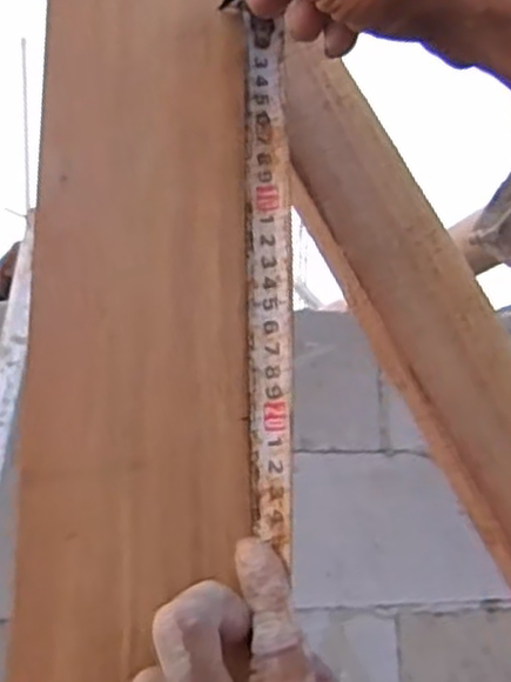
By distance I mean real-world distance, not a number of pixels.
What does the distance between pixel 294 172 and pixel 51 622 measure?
24.9 centimetres

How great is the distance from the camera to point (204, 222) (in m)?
0.373

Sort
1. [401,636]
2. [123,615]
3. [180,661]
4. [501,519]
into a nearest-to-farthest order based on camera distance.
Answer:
[180,661], [123,615], [501,519], [401,636]

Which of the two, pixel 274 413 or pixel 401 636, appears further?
pixel 401 636

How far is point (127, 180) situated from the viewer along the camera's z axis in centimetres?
37.0

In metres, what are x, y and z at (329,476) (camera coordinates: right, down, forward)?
(0.103, 0.188, 1.218)

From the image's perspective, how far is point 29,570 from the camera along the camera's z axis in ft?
1.094

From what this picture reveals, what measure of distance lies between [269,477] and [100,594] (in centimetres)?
8.2

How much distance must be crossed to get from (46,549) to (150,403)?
0.070 m

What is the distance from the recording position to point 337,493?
1219 millimetres

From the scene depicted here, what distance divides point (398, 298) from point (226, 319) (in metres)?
0.111

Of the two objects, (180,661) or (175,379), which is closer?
(180,661)

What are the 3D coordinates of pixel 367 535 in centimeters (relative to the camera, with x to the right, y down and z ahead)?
(15.5, 27.0, 122.9)

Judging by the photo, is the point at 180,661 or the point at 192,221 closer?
the point at 180,661

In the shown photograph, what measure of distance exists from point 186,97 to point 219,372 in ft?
0.430

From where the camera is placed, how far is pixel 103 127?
1.209ft

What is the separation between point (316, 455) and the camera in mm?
1210

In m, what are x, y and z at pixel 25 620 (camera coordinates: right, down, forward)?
(-0.089, 0.106, 0.330)

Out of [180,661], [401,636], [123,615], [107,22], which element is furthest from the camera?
[401,636]

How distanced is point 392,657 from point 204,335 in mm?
957

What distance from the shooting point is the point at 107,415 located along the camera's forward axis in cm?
35.1

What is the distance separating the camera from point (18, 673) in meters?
0.326

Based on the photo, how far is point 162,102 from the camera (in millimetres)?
375
